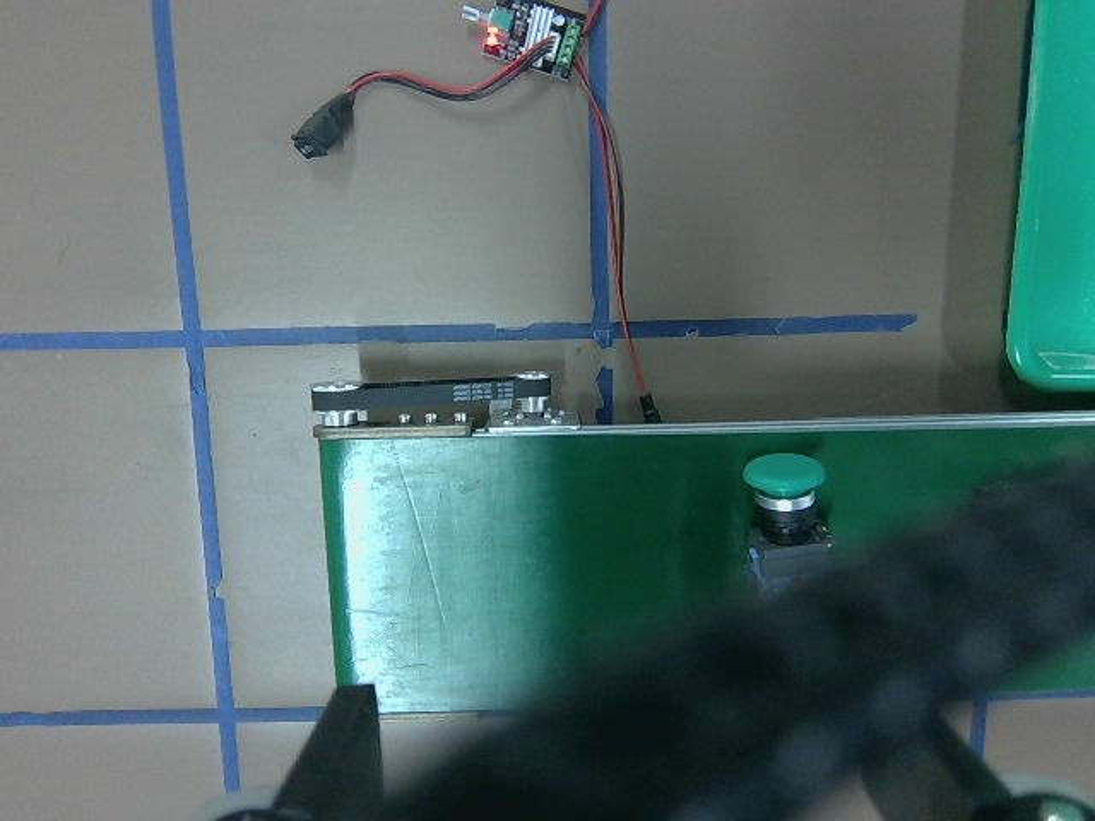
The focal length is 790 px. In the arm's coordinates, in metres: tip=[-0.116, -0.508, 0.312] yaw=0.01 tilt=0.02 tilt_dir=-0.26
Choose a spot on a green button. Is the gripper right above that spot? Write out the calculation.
Green button: pixel (777, 474)
Where the gripper would land: (569, 468)
Error right in the image ≈ 0.104 m
Error up in the image ≈ -0.003 m
Image right, in the arm's axes = (cos(yaw), sin(yaw)) = (cos(0.01), sin(0.01)) = (1.000, 0.010)
Image up, in the arm's axes = (-sin(yaw), cos(yaw)) = (-0.010, 1.000)
Move = error right × image right + error up × image up = 0.104 × (1.000, 0.010) + (-0.003) × (-0.010, 1.000) = (0.104, -0.002) m
New position = tip + move = (-0.116, -0.508) + (0.104, -0.002) = (-0.012, -0.510) m
Length of the move = √(0.104² + (-0.002)²) = 0.104 m
Lined up (within 0.02 m)? 0.104 ≥ 0.02, so no
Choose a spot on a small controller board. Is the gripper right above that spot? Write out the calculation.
Small controller board: pixel (522, 33)
Where the gripper would land: (569, 468)
Error right in the image ≈ -0.020 m
Error up in the image ≈ 0.232 m
Image right, in the arm's axes = (cos(yaw), sin(yaw)) = (cos(0.01), sin(0.01)) = (1.000, 0.010)
Image up, in the arm's axes = (-sin(yaw), cos(yaw)) = (-0.010, 1.000)
Move = error right × image right + error up × image up = -0.020 × (1.000, 0.010) + 0.232 × (-0.010, 1.000) = (-0.022, 0.232) m
New position = tip + move = (-0.116, -0.508) + (-0.022, 0.232) = (-0.138, -0.276) m
Length of the move = √((-0.022)² + 0.232²) = 0.233 m
Lined up (within 0.02 m)? 0.233 ≥ 0.02, so no
